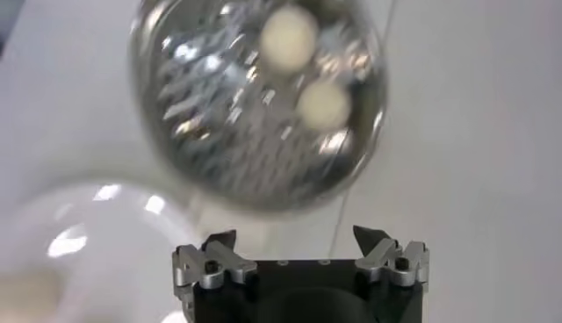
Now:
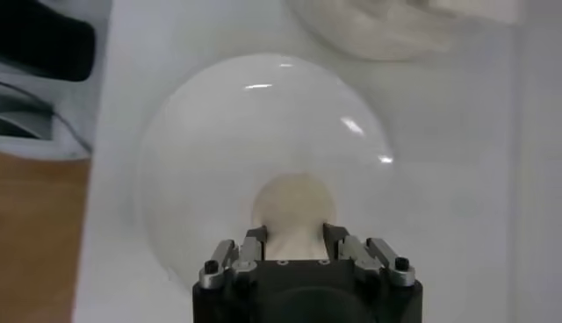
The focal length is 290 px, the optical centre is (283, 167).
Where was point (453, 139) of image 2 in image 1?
[277, 256]
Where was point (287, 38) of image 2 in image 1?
[149, 159]
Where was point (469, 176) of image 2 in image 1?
hidden
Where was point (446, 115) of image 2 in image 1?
[276, 236]
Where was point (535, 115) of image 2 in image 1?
[348, 243]
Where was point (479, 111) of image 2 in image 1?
[305, 235]
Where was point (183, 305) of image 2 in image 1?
out of view
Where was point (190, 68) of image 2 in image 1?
[49, 174]
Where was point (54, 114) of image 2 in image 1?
out of view
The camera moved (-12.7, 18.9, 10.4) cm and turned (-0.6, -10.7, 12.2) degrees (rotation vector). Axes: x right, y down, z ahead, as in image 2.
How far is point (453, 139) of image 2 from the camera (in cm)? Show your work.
Match in image 1: (277, 256)
Lens distortion: small
Without the rotation = (277, 256) rotated by (0.6, 10.7, -12.2) degrees = (350, 248)
Parallax in y = 248 − 139 = 109 px
Pixels from centre = 248 − 167 = 81 px
Depth = (focal length × move down − pixels from centre × move ahead) / parallax = (290 × 18.9 − 81 × 10.4) / 109 = (5481 − 842.4) / 109 = 4638.6 / 109 = 42.6 cm
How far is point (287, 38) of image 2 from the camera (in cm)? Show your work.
Match in image 1: (149, 159)
Lens distortion: small
Without the rotation = (149, 159) rotated by (0.6, 10.7, -12.2) degrees = (211, 178)
Parallax in y = 178 − 38 = 140 px
Pixels from centre = 178 − 167 = 11 px
Depth = (focal length × move down − pixels from centre × move ahead) / parallax = (290 × 18.9 − 11 × 10.4) / 140 = (5481 − 114.4) / 140 = 5366.6 / 140 = 38.3 cm
